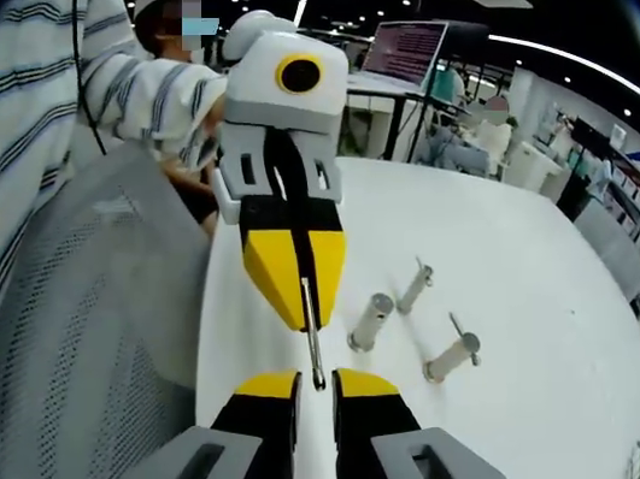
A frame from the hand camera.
| farther item, point (517, 181) vs point (153, 377) | point (517, 181) |
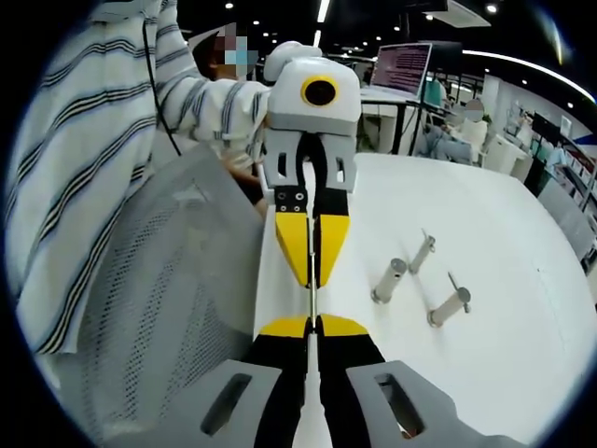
| farther item, point (362, 321) vs point (459, 124) | point (459, 124) |
